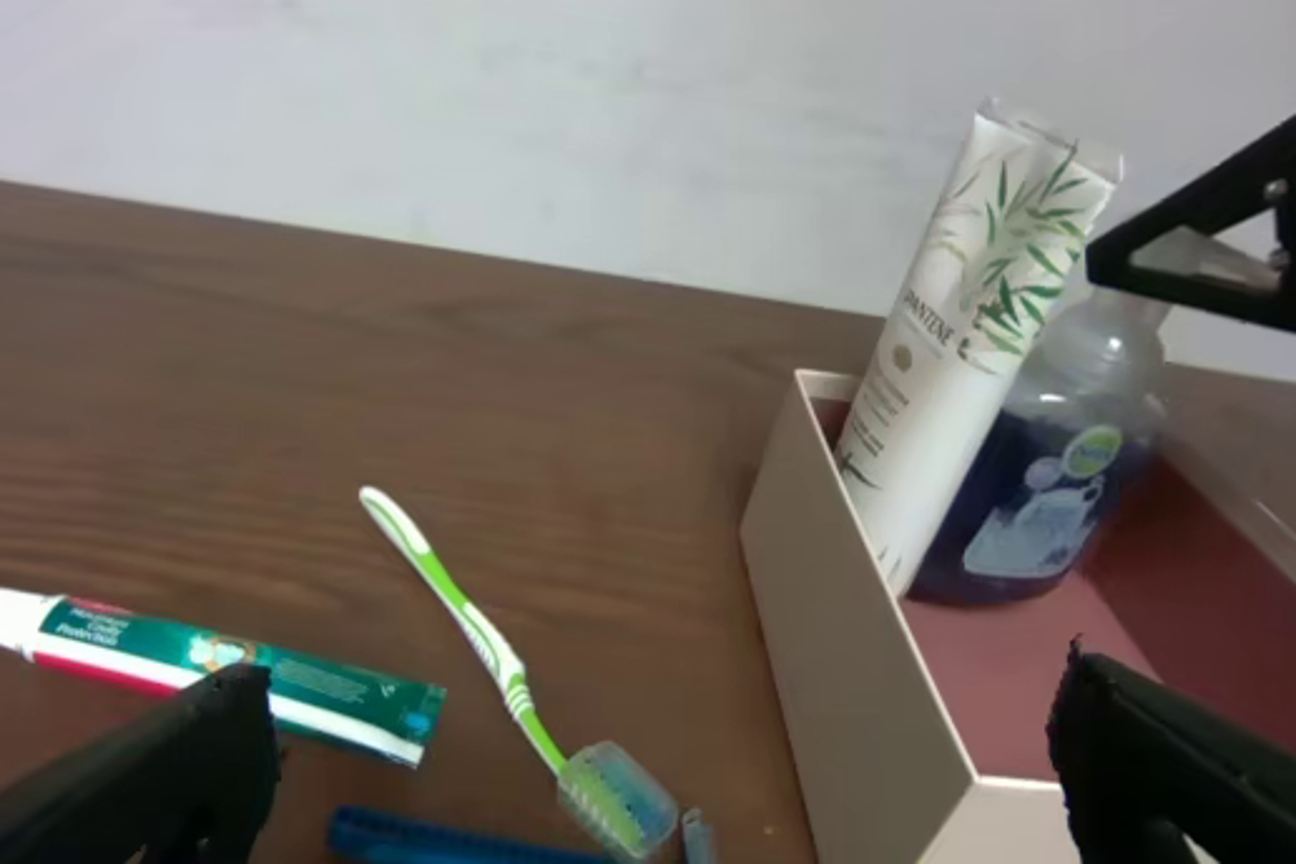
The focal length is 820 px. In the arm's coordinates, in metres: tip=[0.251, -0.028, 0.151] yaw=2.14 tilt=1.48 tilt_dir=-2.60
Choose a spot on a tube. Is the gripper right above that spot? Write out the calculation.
Tube: pixel (973, 312)
Spot straight below the gripper: below the picture
Gap right in the picture ≈ 0.110 m
Gap up in the picture ≈ 0.178 m
Picture right, in the arm's axes = (cos(yaw), sin(yaw)) = (cos(2.14), sin(2.14)) = (-0.539, 0.842)
Picture up, in the arm's axes = (-sin(yaw), cos(yaw)) = (-0.842, -0.539)
Move = gap right * picture right + gap up * picture up = 0.110 * (-0.539, 0.842) + 0.178 * (-0.842, -0.539) = (-0.209, -0.003) m
New position = tip + move = (0.251, -0.028) + (-0.209, -0.003) = (0.042, -0.031) m
Distance to move = sqrt((-0.209)^2 + (-0.003)^2) = 0.209 m
Lined up (within 0.02 m)? 0.209 >= 0.02, so no
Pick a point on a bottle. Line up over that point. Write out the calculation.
Bottle: pixel (1056, 463)
Spot straight below the gripper: below the picture
Gap right in the picture ≈ 0.180 m
Gap up in the picture ≈ 0.197 m
Picture right, in the arm's axes = (cos(yaw), sin(yaw)) = (cos(2.14), sin(2.14)) = (-0.539, 0.842)
Picture up, in the arm's axes = (-sin(yaw), cos(yaw)) = (-0.842, -0.539)
Move = gap right * picture right + gap up * picture up = 0.180 * (-0.539, 0.842) + 0.197 * (-0.842, -0.539) = (-0.263, 0.045) m
New position = tip + move = (0.251, -0.028) + (-0.263, 0.045) = (-0.012, 0.017) m
Distance to move = sqrt((-0.263)^2 + 0.045^2) = 0.267 m
Lined up before moving (within 0.02 m)? 0.267 >= 0.02, so no
